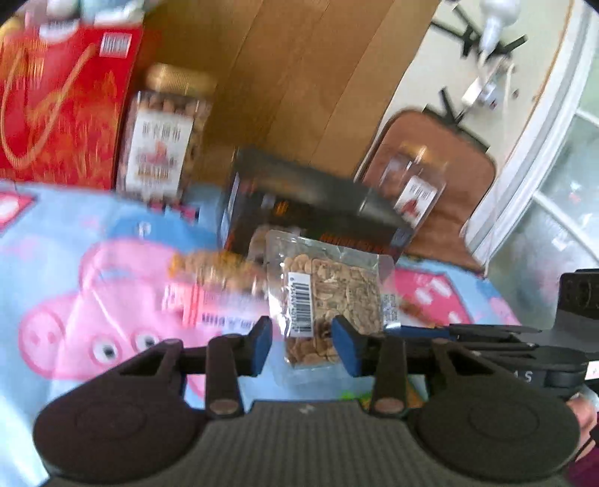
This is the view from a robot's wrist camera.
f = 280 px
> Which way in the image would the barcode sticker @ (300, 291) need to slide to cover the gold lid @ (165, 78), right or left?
Left
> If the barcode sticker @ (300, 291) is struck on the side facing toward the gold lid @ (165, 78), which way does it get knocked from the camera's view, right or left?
Right
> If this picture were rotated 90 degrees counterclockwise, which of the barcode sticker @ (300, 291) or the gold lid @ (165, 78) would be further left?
The gold lid
